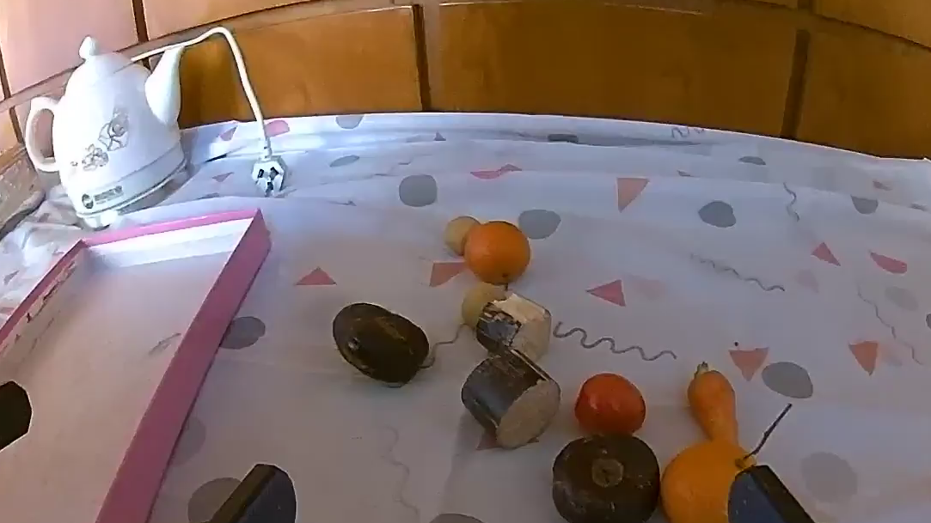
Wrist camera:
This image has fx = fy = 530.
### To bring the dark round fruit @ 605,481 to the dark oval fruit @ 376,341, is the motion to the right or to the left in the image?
Left.

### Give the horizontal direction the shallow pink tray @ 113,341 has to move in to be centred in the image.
Right.

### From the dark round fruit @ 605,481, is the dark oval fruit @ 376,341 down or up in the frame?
Up.

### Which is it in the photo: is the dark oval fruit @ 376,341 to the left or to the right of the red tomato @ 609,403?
Left.

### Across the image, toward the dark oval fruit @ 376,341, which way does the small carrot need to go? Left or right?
Left.

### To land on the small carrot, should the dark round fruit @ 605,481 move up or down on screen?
Up.

